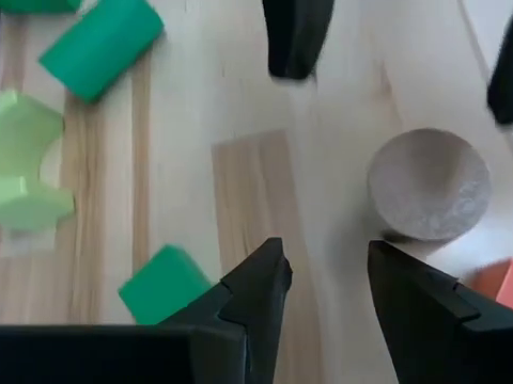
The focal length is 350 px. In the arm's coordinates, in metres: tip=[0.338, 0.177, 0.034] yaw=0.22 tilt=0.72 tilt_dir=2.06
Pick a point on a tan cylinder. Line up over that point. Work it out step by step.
Tan cylinder: pixel (428, 200)
Spot straight below the gripper: (341, 267)
Error right in the image: about 0.027 m
Error up in the image: about 0.008 m
Image right, in the arm's axes = (cos(yaw), sin(yaw)) = (cos(0.22), sin(0.22)) = (0.976, 0.218)
Image up, in the arm's axes = (-sin(yaw), cos(yaw)) = (-0.218, 0.976)
Move = error right * image right + error up * image up = 0.027 * (0.976, 0.218) + 0.008 * (-0.218, 0.976) = (0.025, 0.014) m
New position = tip + move = (0.338, 0.177) + (0.025, 0.014) = (0.363, 0.191) m
Distance to move = sqrt(0.025^2 + 0.014^2) = 0.029 m
Already lined up (within 0.02 m)? 0.029 >= 0.02, so no
